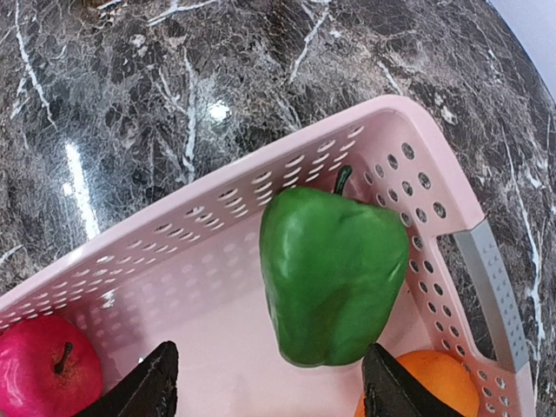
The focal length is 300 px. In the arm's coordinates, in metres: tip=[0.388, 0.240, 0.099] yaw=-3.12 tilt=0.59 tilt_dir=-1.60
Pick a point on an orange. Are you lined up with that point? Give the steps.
Orange: pixel (439, 373)
Spot straight below the gripper: (266, 313)
Offset right in the picture: about 0.090 m
Offset up in the picture: about -0.031 m
Picture right, in the arm's axes = (cos(yaw), sin(yaw)) = (cos(-3.12), sin(-3.12)) = (-1.000, -0.022)
Picture up, in the arm's axes = (-sin(yaw), cos(yaw)) = (0.022, -1.000)
Move = offset right * picture right + offset up * picture up = 0.090 * (-1.000, -0.022) + (-0.031) * (0.022, -1.000) = (-0.091, 0.029) m
Target = tip + move = (0.388, 0.240) + (-0.091, 0.029) = (0.297, 0.269) m
Distance to move = sqrt((-0.091)^2 + 0.029^2) = 0.096 m
Lined up (within 0.02 m)? 0.096 >= 0.02, so no
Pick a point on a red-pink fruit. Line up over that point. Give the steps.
Red-pink fruit: pixel (50, 373)
Spot straight below the gripper: (266, 313)
Offset right in the picture: about -0.120 m
Offset up in the picture: about -0.034 m
Picture right, in the arm's axes = (cos(yaw), sin(yaw)) = (cos(-3.12), sin(-3.12)) = (-1.000, -0.022)
Picture up, in the arm's axes = (-sin(yaw), cos(yaw)) = (0.022, -1.000)
Move = offset right * picture right + offset up * picture up = -0.120 * (-1.000, -0.022) + (-0.034) * (0.022, -1.000) = (0.119, 0.037) m
Target = tip + move = (0.388, 0.240) + (0.119, 0.037) = (0.507, 0.277) m
Distance to move = sqrt(0.119^2 + 0.037^2) = 0.125 m
Lined up before moving (within 0.02 m)? 0.125 >= 0.02, so no
